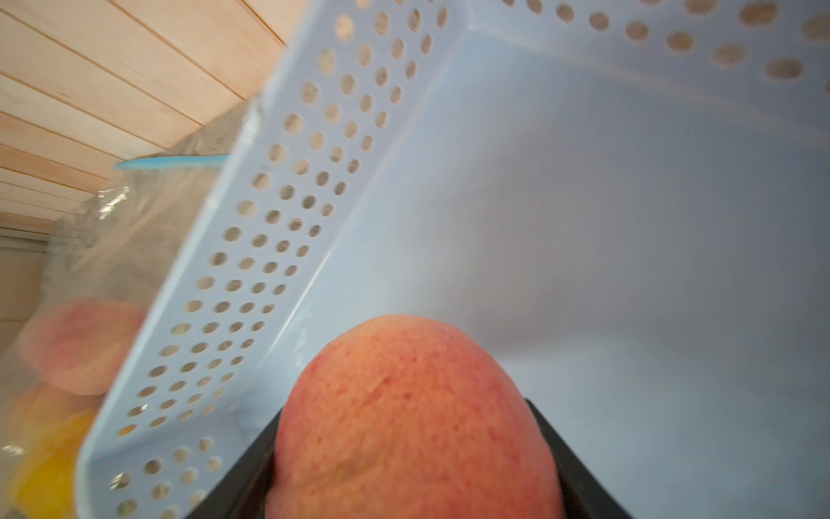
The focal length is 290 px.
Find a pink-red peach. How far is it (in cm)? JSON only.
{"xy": [410, 435], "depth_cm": 6.1}
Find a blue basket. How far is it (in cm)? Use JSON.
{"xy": [592, 209], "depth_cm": 12.5}
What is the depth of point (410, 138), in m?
0.174
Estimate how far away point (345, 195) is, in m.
0.174
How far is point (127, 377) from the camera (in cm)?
14.8
